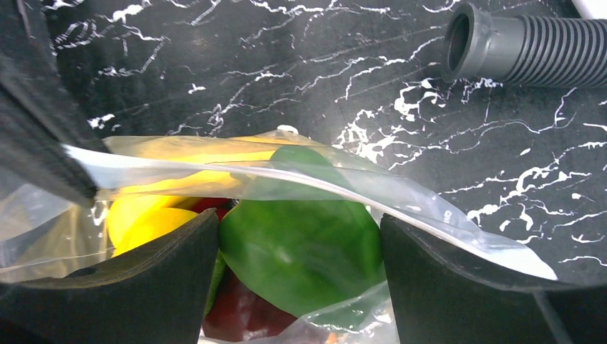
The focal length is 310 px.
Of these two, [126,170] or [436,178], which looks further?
[436,178]

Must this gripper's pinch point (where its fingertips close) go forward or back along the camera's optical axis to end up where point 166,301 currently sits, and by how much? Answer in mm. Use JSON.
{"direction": "back", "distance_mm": 61}

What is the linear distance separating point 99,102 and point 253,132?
0.514 feet

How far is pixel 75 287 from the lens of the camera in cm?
5.5

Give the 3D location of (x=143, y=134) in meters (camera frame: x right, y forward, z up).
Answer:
(-0.156, 0.299, 0.040)

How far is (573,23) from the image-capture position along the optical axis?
0.210m

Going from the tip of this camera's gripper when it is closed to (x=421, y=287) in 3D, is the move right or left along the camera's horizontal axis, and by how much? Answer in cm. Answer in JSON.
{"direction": "right", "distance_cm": 3.8}

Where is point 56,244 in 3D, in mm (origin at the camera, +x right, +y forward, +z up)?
(-246, 305, -68)

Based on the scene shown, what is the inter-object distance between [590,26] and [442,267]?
23.9 cm

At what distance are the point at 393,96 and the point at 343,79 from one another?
0.048 m

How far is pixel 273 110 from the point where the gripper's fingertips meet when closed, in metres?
0.166

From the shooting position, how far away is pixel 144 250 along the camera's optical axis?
0.092 metres

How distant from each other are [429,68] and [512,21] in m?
0.080

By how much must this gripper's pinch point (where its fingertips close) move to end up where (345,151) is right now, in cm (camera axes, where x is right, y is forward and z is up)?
(4.0, 13.7, 4.1)

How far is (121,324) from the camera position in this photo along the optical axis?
2.62 inches

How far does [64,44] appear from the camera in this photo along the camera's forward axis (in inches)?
11.99

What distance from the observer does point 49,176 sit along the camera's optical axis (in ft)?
0.249

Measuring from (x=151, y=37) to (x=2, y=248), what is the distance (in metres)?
0.253

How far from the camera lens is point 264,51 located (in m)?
0.293

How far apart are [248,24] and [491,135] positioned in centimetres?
24.8

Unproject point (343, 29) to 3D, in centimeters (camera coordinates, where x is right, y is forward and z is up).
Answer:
(3.7, 28.9, 13.7)

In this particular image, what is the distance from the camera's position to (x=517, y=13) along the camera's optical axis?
0.280 m

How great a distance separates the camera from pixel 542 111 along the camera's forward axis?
0.915 feet

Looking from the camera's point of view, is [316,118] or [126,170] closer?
[126,170]

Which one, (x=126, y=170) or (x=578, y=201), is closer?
(x=126, y=170)
